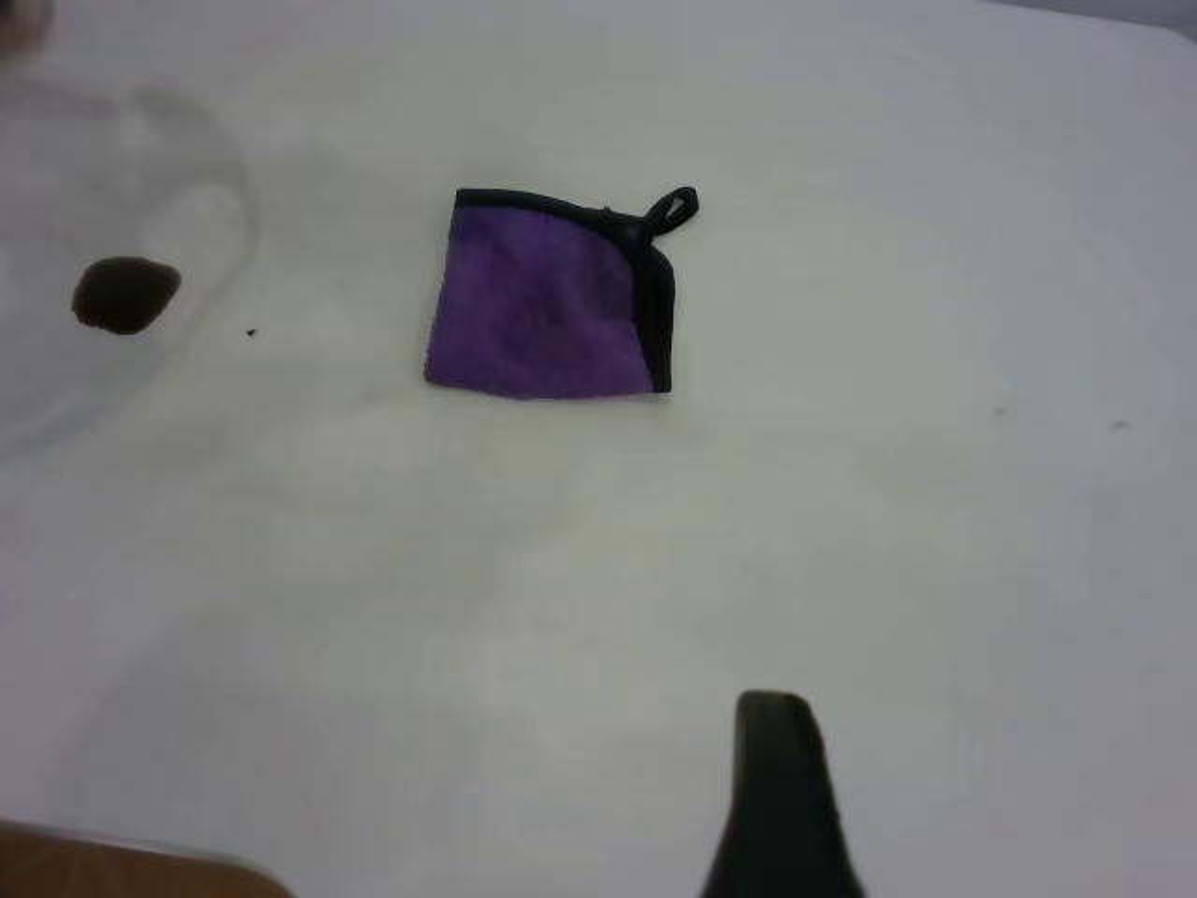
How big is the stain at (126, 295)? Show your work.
Real size ≈ 4.6 cm
Opposite edges: (81, 282), (165, 306)
Size in pixels = √((165 - 81)² + (306 - 282)²) = 87 px
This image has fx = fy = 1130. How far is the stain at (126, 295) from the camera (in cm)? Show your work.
Distance from the camera = focal length · real size / size in pixels = 1130 · 4.6 / 87 = 59.7 cm
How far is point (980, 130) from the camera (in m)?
0.669
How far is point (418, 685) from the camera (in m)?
0.481
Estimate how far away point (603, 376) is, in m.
0.563
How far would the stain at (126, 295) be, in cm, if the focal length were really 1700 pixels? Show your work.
Distance from the camera = focal length · real size / size in pixels = 1700 · 4.6 / 87 = 89.9 cm
